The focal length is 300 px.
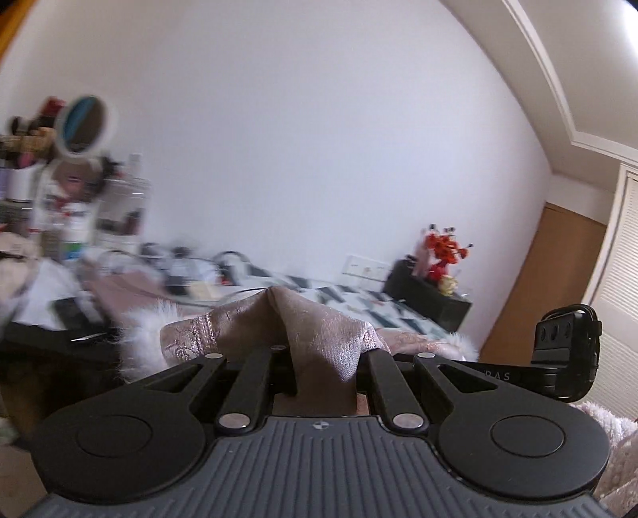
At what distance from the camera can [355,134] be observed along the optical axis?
3.649 ft

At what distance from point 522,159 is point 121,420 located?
7.780ft

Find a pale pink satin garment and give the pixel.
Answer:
(319,331)

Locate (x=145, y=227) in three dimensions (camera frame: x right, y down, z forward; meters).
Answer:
(-0.597, -0.120, 0.881)

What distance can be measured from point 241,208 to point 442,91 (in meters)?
1.09

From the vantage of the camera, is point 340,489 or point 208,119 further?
point 208,119

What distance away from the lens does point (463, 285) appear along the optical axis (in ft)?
5.99

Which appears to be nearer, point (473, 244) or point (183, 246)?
point (183, 246)

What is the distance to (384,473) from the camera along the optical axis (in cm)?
4.4

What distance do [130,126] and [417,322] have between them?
1.44 metres

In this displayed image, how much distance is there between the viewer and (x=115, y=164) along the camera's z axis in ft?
2.34

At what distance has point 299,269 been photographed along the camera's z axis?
1225 mm

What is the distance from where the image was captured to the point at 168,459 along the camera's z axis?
43 millimetres

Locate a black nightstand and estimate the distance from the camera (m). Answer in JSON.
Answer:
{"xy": [431, 295], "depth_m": 1.406}

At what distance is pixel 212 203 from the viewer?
0.99 meters

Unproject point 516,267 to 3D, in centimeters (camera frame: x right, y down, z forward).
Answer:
(173.7, 4.8, 221.5)

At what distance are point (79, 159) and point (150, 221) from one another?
34.9 cm

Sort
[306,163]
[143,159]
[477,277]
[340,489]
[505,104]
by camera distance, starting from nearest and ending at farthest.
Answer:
[340,489], [143,159], [306,163], [505,104], [477,277]

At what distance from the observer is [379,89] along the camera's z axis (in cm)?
106.0
